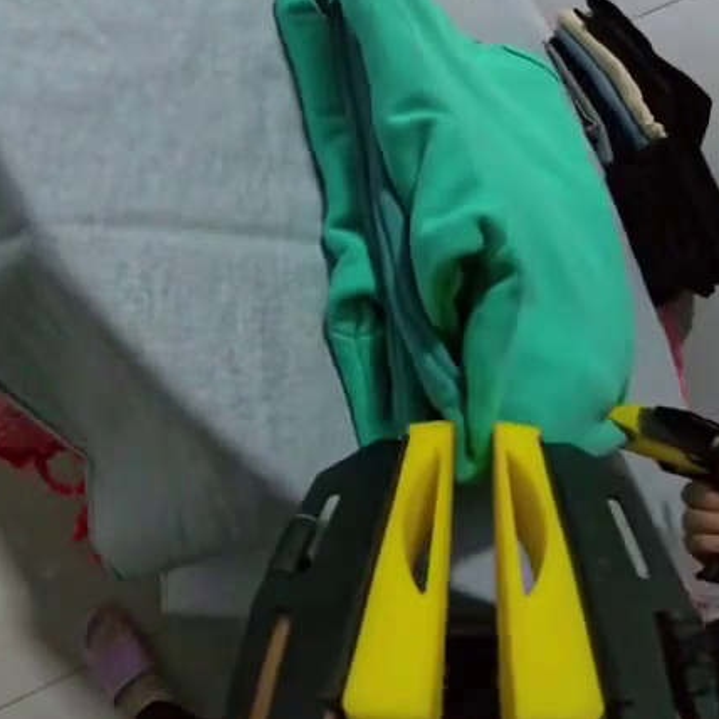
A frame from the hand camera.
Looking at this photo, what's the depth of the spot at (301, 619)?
Approximately 7.1 cm.
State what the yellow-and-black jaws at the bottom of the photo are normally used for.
gripping and picking things up
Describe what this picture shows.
A gripper with yellow jaws is at the edge of a green garment lying on a grey cloth-covered surface, with a second yellow-tipped tool held by a hand on the right and folded clothes nearby.
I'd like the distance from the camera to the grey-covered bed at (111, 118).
Approximately 15.1 cm.
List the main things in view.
green garment, grey cloth, yellow-and-black gripper, folded clothes, hand, foot in a slipper, tiled floor
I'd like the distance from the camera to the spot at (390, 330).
Approximately 17.5 cm.
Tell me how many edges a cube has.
A cube has 12 edges.
